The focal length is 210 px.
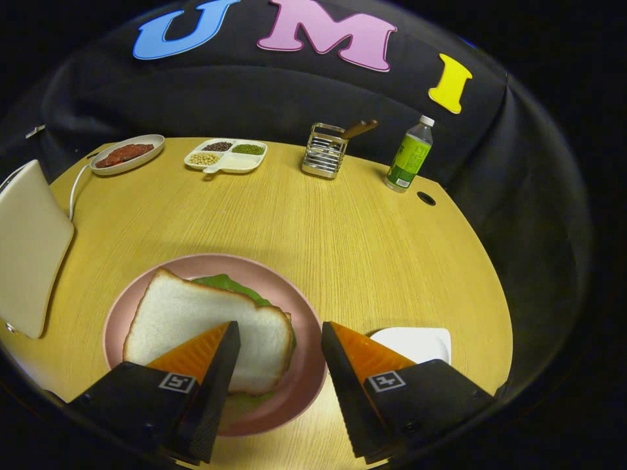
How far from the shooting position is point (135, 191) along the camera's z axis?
0.27 meters

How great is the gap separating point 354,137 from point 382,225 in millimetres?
376

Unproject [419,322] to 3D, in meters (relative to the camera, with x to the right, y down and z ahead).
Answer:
(0.136, 0.120, 0.223)

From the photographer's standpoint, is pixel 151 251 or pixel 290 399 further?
pixel 151 251

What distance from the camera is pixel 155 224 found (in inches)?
9.21

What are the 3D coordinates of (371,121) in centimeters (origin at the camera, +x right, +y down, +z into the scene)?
(9.7, -20.3, 28.5)

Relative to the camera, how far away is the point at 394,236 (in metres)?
0.33

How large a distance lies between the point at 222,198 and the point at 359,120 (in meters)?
0.46

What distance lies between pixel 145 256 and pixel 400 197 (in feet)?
1.56

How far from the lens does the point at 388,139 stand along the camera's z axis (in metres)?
0.57

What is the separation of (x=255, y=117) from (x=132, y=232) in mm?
464

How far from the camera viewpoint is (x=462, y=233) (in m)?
0.41

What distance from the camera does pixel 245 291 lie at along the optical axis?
0.611 feet

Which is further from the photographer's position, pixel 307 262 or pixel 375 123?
pixel 375 123

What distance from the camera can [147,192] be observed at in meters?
0.27

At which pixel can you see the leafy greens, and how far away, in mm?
(232, 285), 185 mm

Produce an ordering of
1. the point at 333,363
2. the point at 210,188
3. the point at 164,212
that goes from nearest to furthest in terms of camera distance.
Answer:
the point at 333,363 → the point at 164,212 → the point at 210,188

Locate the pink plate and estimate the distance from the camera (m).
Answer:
(311, 385), 0.127 m

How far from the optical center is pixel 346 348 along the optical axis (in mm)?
104
